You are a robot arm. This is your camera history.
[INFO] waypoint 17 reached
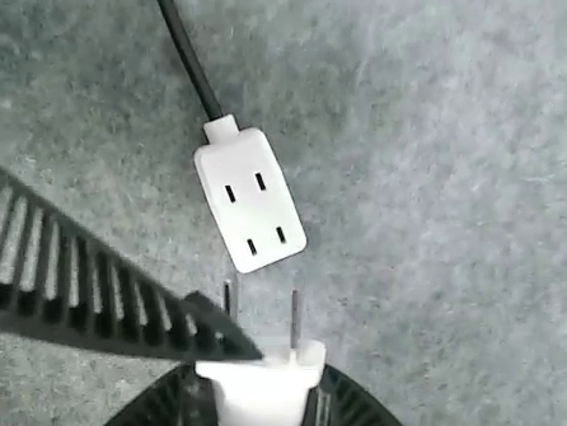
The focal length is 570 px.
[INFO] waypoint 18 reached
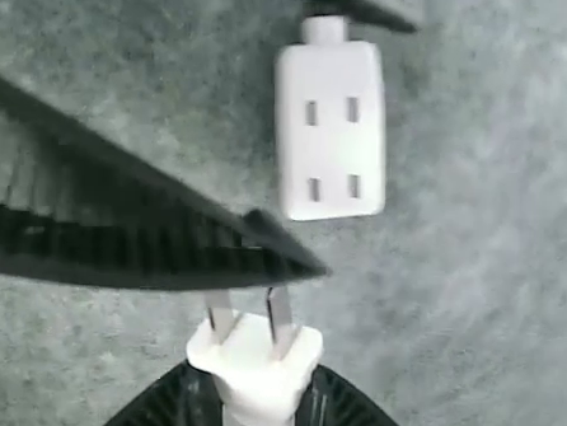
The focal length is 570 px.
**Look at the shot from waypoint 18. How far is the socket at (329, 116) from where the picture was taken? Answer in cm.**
~16.3cm

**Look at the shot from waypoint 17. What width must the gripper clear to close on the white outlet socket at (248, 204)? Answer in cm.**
~3.0cm

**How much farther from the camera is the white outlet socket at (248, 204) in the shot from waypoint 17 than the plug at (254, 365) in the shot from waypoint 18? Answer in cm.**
10.1cm

